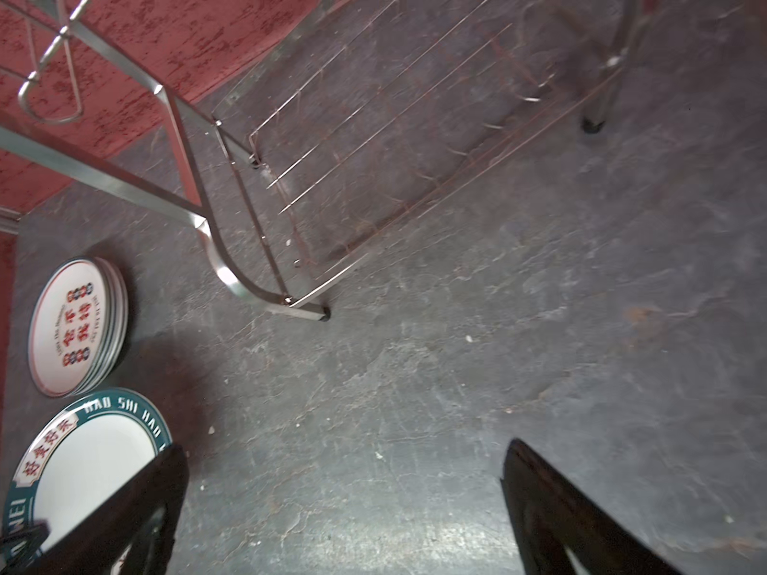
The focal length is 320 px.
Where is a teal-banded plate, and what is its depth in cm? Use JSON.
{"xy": [108, 434], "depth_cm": 35.6}
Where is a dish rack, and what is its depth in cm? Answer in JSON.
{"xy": [418, 104], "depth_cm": 36.8}
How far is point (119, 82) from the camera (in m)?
0.509
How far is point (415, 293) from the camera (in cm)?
33.4
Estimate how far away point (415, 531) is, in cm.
29.7
